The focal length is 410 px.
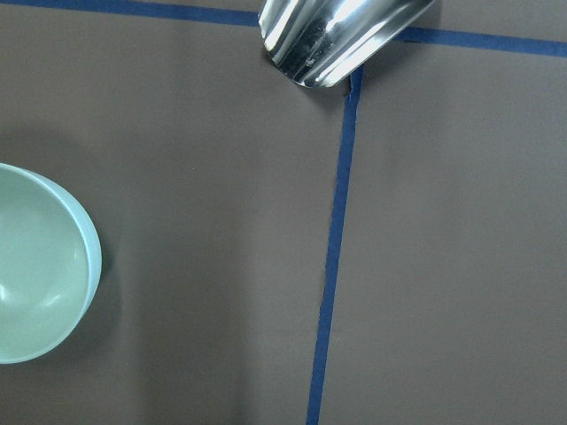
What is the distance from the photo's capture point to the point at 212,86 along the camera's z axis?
0.301 meters

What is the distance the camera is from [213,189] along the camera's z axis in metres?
0.311

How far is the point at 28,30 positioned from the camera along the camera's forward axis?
0.989 ft

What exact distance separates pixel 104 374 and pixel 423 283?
266 millimetres

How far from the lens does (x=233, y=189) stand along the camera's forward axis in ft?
1.019

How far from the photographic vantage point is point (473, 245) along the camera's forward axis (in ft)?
1.012

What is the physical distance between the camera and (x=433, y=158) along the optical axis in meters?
0.301

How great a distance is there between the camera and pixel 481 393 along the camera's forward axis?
1.062 feet

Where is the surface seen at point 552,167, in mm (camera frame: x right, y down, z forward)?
(196, -32, 298)

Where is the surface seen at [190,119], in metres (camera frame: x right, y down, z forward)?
(-0.070, -0.068, 0.305)

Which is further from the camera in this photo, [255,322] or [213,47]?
[255,322]

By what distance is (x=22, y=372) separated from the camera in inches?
13.38

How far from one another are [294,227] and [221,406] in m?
0.161

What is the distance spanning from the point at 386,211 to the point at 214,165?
134mm

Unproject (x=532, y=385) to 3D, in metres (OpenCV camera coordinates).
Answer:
(0.195, 0.138, 0.321)

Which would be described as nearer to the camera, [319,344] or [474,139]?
[474,139]

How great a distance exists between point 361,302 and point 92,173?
22.9 cm

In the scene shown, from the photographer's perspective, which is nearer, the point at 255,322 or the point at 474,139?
the point at 474,139

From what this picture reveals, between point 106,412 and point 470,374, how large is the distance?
0.975ft

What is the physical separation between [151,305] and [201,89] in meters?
0.173

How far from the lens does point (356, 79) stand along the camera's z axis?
29.6 centimetres
